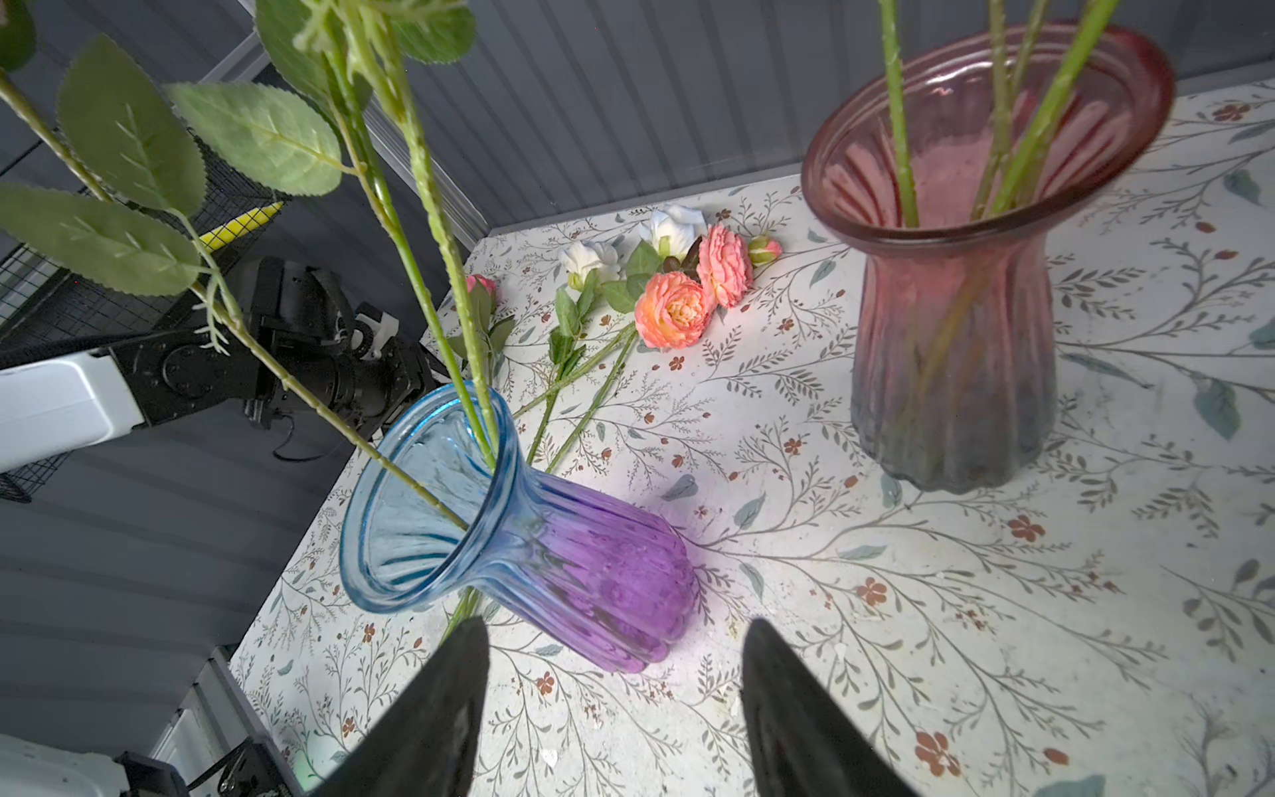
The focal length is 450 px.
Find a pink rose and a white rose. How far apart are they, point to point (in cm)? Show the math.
Pink rose: at (675, 308), depth ≈ 42.9 cm
White rose: at (675, 228), depth ≈ 47.4 cm
Gap across the image ≈ 8.8 cm
Depth gap = 47.4 - 42.9 = 4.5 cm
Distance = √(gap across the image² + depth gap²) = √(8.8² + 4.5²) = 9.9 cm
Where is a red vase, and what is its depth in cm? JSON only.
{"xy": [953, 396], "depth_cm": 21.4}
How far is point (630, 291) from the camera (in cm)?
48.7
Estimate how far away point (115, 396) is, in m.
0.302
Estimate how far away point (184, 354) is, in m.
0.326
